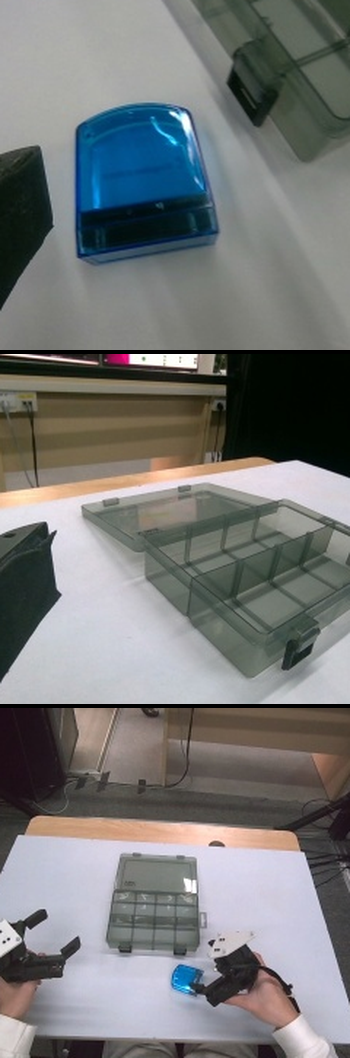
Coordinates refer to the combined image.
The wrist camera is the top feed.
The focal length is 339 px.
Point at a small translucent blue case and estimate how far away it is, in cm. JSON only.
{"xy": [143, 182], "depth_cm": 12.5}
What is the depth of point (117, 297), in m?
0.127
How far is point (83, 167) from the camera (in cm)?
12.8
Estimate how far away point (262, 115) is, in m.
0.146
